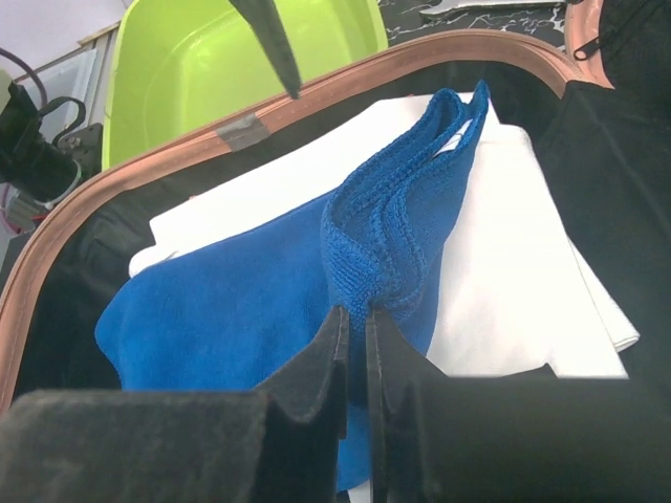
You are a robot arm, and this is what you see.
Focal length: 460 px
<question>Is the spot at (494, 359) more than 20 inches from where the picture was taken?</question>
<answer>no</answer>
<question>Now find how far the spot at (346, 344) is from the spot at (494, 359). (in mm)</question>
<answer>Roughly 123 millimetres.</answer>
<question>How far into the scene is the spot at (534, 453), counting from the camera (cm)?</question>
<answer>Estimated at 3.0 centimetres.</answer>
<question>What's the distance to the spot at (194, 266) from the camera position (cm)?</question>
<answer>Roughly 27.6 centimetres from the viewpoint.</answer>
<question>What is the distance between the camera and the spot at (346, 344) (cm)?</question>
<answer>Around 11.2 centimetres.</answer>
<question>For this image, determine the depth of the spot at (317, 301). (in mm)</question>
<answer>It's about 236 millimetres away.</answer>
